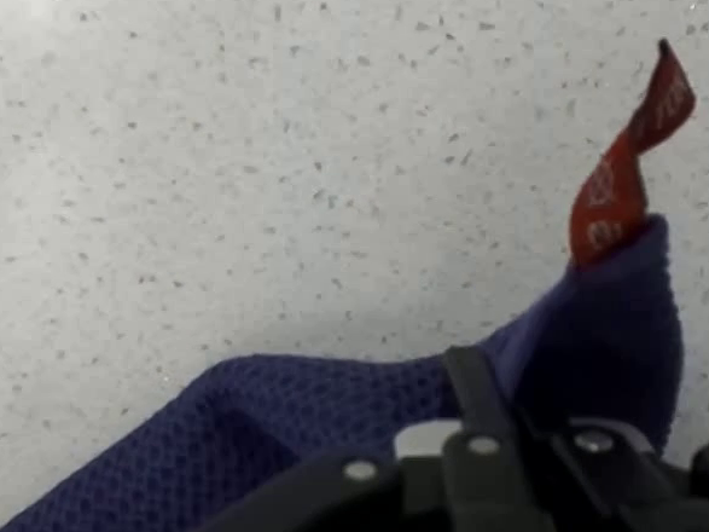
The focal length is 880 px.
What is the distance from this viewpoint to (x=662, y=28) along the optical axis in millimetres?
224

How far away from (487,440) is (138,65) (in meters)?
0.142

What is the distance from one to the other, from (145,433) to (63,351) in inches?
1.26

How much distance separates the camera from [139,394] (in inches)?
9.52

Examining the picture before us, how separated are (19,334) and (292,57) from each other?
104 mm

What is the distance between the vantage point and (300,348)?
240 mm

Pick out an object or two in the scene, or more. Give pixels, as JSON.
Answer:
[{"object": "towel", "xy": [92, 527]}, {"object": "red tag", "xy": [611, 192]}]

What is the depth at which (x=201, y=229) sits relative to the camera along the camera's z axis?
9.12 inches

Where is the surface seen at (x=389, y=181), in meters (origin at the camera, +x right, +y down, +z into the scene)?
(0.009, -0.022, 0.230)

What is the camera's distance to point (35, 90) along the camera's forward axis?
0.222 m

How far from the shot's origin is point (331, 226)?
23.3cm

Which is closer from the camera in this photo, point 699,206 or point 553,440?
point 553,440

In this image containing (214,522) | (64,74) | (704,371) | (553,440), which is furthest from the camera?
(704,371)

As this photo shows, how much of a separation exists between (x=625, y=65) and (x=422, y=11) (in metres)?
0.053

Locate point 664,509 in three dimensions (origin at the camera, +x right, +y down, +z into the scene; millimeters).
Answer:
(36, 28, 102)

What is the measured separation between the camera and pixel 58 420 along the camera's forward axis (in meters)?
0.243

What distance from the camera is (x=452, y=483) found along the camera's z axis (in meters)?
0.113

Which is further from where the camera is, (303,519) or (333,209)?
(333,209)
